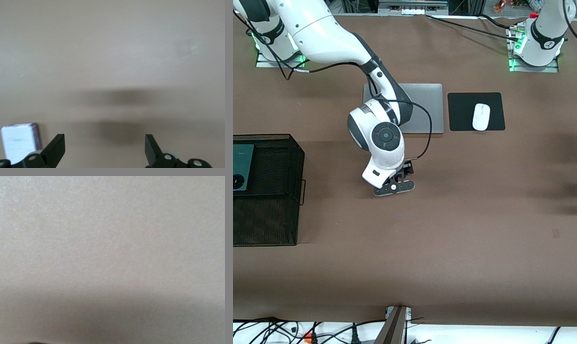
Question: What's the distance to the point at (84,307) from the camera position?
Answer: approximately 163 millimetres

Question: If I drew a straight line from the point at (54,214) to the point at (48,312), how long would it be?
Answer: approximately 54 millimetres

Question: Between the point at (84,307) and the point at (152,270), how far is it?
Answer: approximately 43 millimetres

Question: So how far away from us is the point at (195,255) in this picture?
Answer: approximately 171 millimetres

